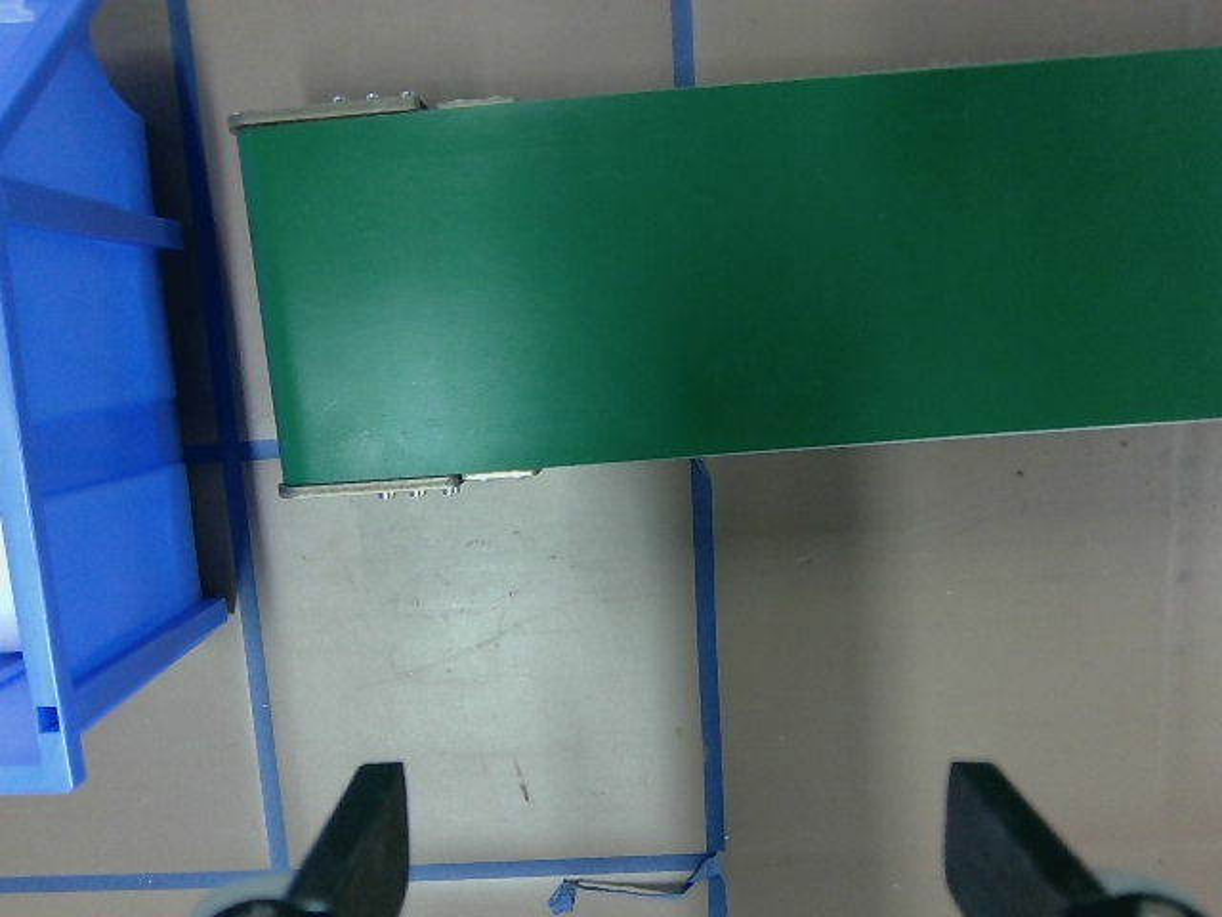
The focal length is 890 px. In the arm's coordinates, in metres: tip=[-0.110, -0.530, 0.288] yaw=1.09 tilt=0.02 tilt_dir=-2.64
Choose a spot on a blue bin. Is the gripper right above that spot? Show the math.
Blue bin: at (100, 574)
Going straight down, the gripper lands at: (653, 514)
Error right in the picture ≈ -0.235 m
Error up in the picture ≈ -0.006 m
Picture right, in the arm's axes = (cos(yaw), sin(yaw)) = (cos(1.09), sin(1.09)) = (0.462, 0.887)
Picture up, in the arm's axes = (-sin(yaw), cos(yaw)) = (-0.887, 0.462)
Move = error right · picture right + error up · picture up = -0.235 · (0.462, 0.887) + (-0.006) · (-0.887, 0.462) = (-0.103, -0.211) m
Goal = tip + move = (-0.110, -0.530) + (-0.103, -0.211) = (-0.213, -0.741) m
Distance to move = √((-0.103)² + (-0.211)²) = 0.235 m
Lined up (within 0.02 m)? 0.235 ≥ 0.02, so no
